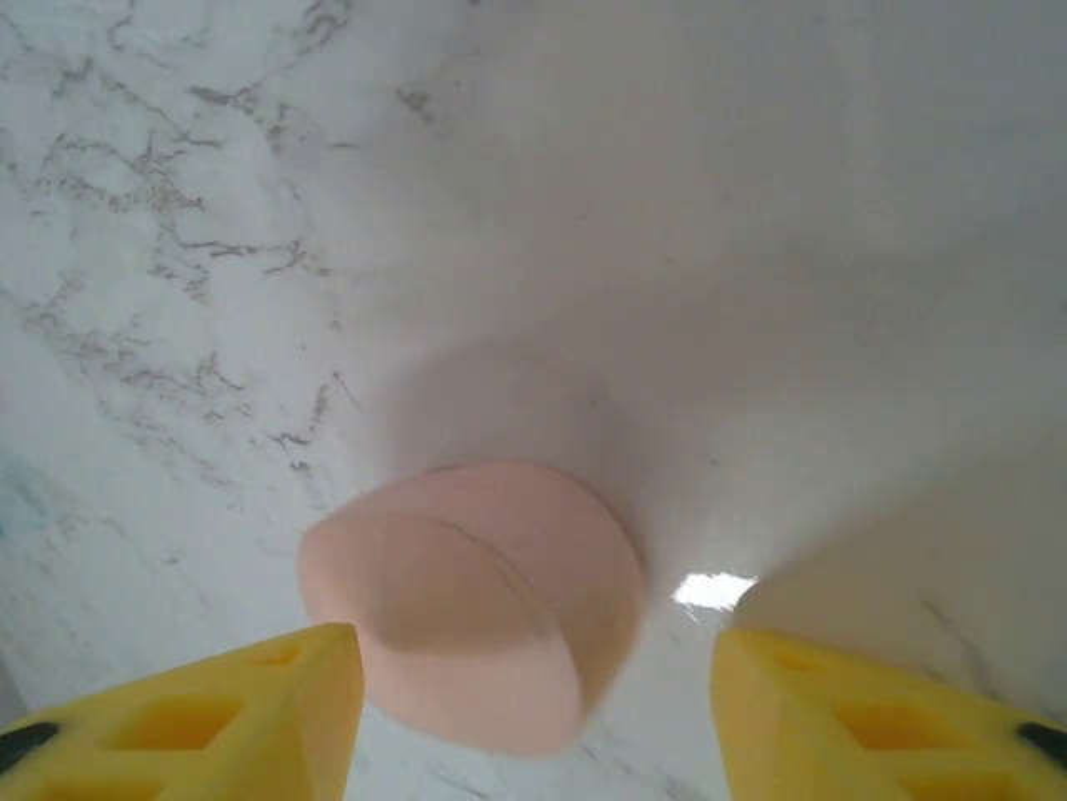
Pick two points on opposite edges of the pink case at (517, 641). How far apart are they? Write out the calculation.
Real span: about 4.3 cm
Opposite edges: (399, 481), (581, 729)
Apparent span = sqrt((581 - 399)^2 + (729 - 481)^2) = 308 px
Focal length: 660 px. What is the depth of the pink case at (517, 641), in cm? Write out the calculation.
Depth = focal length * real span / apparent span = 660 * 4.3 / 308 = 9.2 cm
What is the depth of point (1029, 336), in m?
0.061
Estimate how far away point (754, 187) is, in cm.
7.1
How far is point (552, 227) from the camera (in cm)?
8.7
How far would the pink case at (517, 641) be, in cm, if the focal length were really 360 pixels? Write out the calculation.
Depth = focal length * real span / apparent span = 360 * 4.3 / 308 = 5.0 cm
